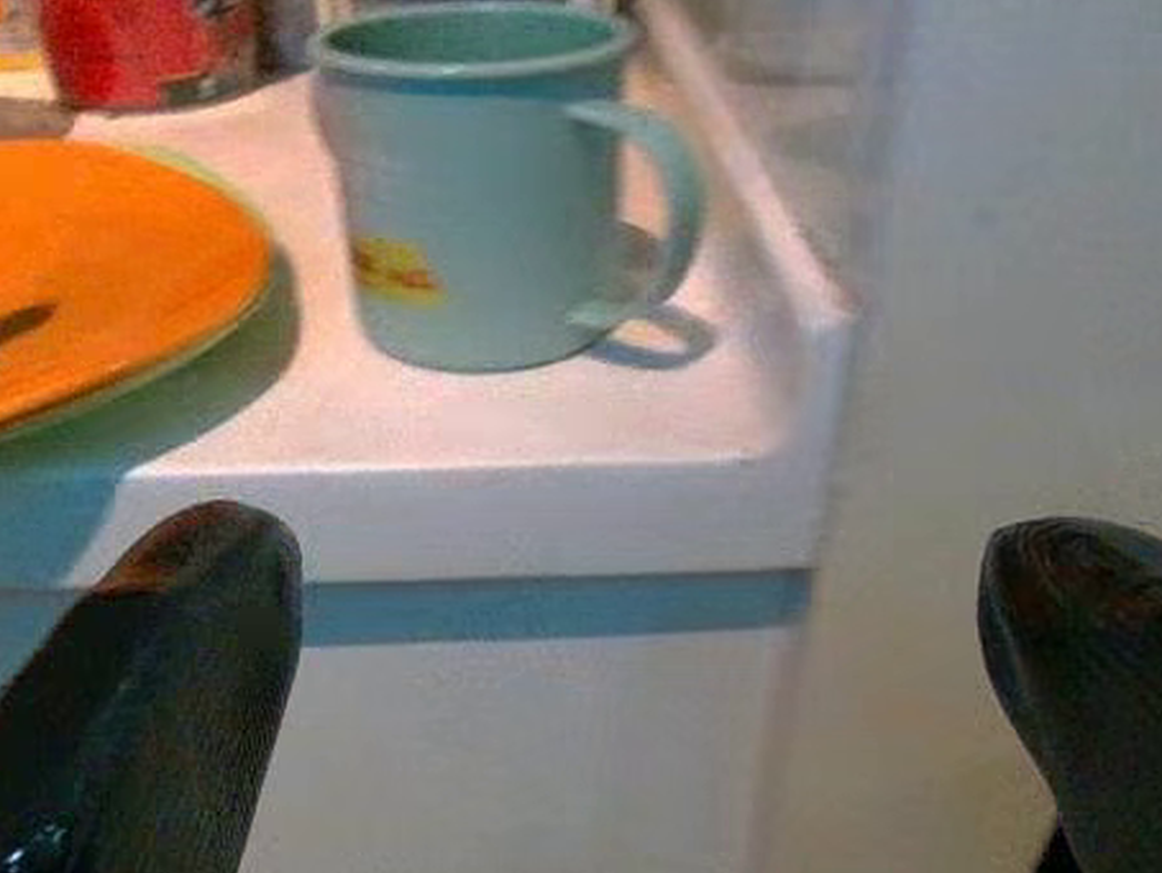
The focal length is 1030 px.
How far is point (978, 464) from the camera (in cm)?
24.3
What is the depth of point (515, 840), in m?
0.336
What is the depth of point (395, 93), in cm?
23.8
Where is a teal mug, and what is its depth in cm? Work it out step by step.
Pixel: (477, 193)
Edges: (345, 214), (679, 138)
Span in pixels = sqrt((679 - 345)^2 + (214 - 138)^2) = 343 px
True span: about 8.8 cm
Depth = focal length * true span / span in pixels = 1030 * 8.8 / 343 = 26.4 cm
